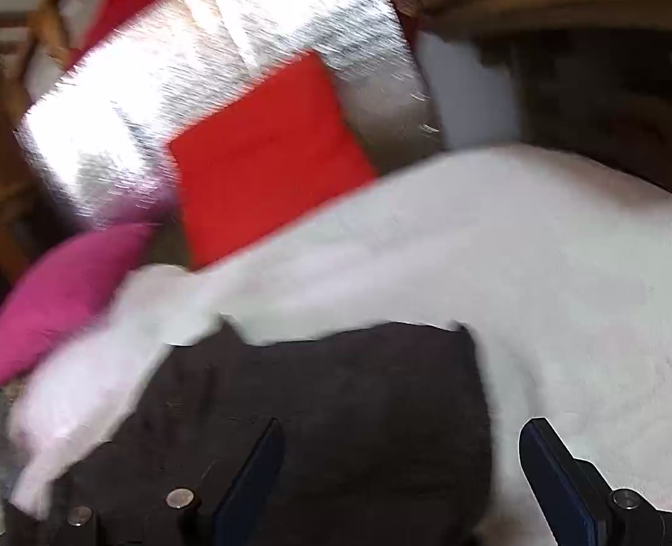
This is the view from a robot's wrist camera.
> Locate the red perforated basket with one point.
not in this picture
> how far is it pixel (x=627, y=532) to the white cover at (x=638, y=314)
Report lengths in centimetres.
about 21.2 cm
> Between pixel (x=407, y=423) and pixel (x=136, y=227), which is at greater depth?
pixel (x=136, y=227)
